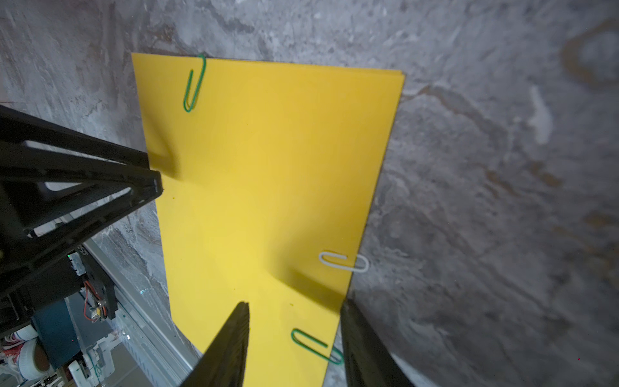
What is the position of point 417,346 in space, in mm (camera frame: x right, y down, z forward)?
(47, 56, 84)

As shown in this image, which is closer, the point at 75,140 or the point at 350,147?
the point at 350,147

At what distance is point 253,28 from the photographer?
88mm

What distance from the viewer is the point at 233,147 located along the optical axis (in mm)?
106

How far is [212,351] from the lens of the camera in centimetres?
6.7

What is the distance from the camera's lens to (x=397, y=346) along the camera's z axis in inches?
3.49

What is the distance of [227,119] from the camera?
0.104 metres

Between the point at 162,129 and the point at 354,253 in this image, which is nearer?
the point at 354,253

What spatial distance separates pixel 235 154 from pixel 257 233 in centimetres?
3.9

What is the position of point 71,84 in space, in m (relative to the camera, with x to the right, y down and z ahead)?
(-0.215, -0.095, 0.206)

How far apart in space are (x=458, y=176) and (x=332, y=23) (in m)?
0.061

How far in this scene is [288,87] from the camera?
8.4 centimetres

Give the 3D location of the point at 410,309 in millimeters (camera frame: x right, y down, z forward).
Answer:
(43, 42, 82)

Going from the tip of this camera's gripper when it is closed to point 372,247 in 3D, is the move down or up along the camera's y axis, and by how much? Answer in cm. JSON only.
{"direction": "up", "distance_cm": 3.0}

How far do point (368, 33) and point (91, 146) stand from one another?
14.9cm

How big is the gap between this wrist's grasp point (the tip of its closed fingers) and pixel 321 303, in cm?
1.3

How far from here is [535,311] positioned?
0.062 meters

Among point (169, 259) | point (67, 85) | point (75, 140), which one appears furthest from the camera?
point (67, 85)

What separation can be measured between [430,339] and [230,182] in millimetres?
107

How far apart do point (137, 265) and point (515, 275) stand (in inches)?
11.40

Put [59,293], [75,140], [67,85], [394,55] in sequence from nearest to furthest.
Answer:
[394,55]
[75,140]
[67,85]
[59,293]

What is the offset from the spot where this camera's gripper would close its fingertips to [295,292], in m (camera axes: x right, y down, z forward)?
(-0.002, -0.003, 0.013)

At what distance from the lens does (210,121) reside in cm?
11.1

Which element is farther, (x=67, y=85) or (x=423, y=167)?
(x=67, y=85)

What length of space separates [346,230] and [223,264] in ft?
0.285

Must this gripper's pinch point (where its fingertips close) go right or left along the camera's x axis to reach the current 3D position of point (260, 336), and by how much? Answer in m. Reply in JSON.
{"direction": "left", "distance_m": 0.023}

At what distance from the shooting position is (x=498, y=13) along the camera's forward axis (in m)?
0.052
